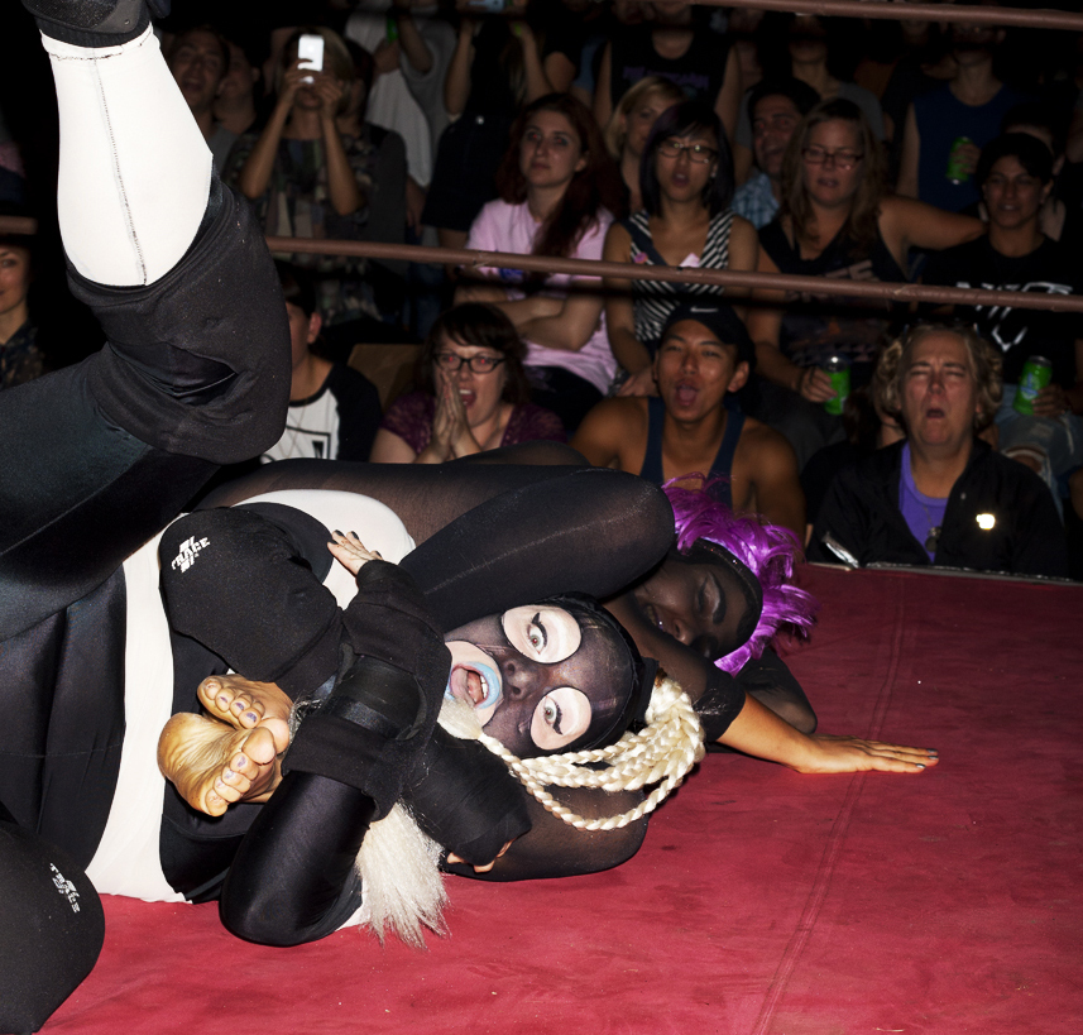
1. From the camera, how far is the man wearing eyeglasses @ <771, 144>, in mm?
4581 millimetres
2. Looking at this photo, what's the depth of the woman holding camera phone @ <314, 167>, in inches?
175.4 inches
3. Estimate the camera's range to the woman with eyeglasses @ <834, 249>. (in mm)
4276 millimetres
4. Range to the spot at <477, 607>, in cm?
279.7 centimetres
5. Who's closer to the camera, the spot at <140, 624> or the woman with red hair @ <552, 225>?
the spot at <140, 624>
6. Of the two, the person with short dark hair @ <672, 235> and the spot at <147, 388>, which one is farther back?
the person with short dark hair @ <672, 235>
